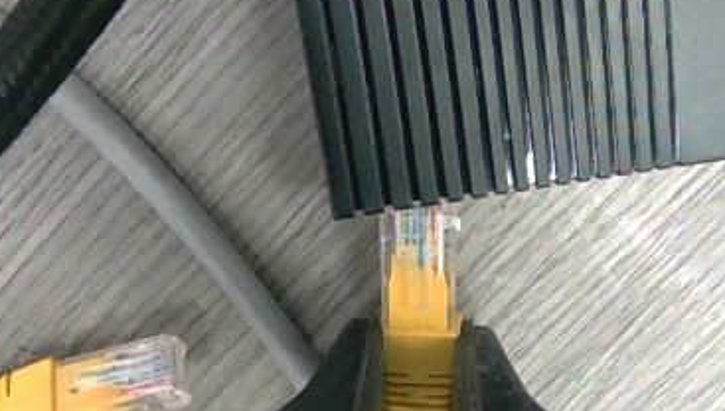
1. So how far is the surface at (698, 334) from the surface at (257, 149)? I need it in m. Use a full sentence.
Going straight from the surface at (698, 334) to the surface at (257, 149) covers 0.087 m.
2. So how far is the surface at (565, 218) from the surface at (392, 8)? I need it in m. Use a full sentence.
Going straight from the surface at (565, 218) to the surface at (392, 8) covers 0.054 m.
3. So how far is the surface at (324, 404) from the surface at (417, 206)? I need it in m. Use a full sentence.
Going straight from the surface at (324, 404) to the surface at (417, 206) covers 0.031 m.
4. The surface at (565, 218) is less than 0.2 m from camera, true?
Yes.
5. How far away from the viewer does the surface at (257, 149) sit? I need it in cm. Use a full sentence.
The camera is separated from the surface at (257, 149) by 14.7 cm.
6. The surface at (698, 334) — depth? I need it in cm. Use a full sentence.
The camera is separated from the surface at (698, 334) by 15.3 cm.
